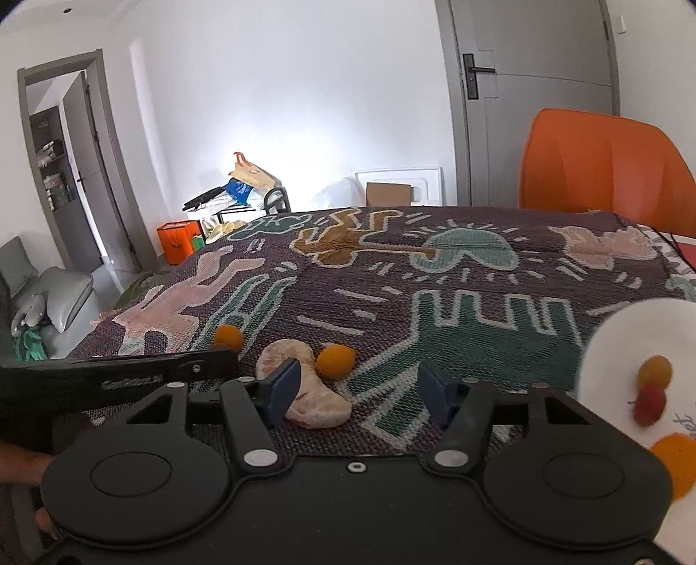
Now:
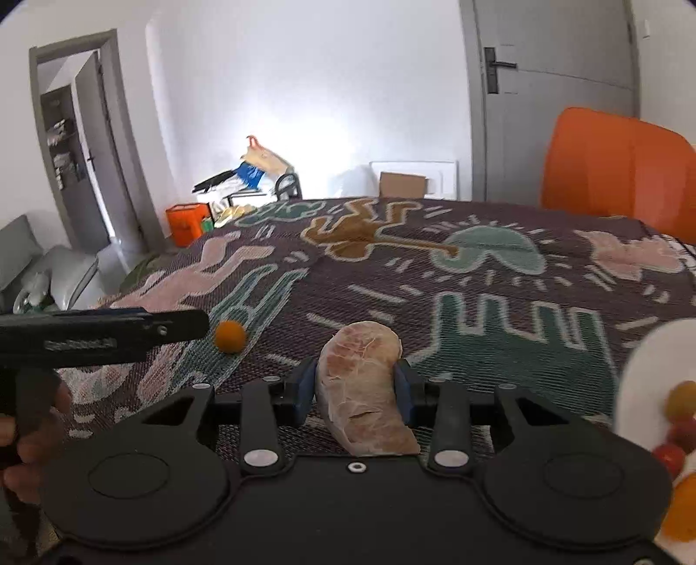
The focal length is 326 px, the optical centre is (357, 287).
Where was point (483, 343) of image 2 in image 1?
[458, 333]
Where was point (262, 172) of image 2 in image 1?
[251, 187]
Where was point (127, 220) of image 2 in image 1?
[118, 240]
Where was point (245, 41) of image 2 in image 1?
[228, 58]
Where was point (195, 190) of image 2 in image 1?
[185, 208]
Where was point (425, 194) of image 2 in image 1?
[411, 202]
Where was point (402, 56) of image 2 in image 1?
[382, 67]
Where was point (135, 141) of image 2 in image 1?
[124, 161]
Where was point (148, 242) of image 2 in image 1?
[140, 262]
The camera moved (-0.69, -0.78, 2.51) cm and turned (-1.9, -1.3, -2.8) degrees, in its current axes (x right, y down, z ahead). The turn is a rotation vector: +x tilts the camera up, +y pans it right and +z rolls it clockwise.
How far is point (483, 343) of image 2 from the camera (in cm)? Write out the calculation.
In image 1: (458, 333)
Lens distortion: too large to triangulate
Depth ≈ 20.6 cm
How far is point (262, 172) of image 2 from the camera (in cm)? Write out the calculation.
In image 1: (251, 187)
Lens distortion: too large to triangulate
Depth ≈ 172.0 cm
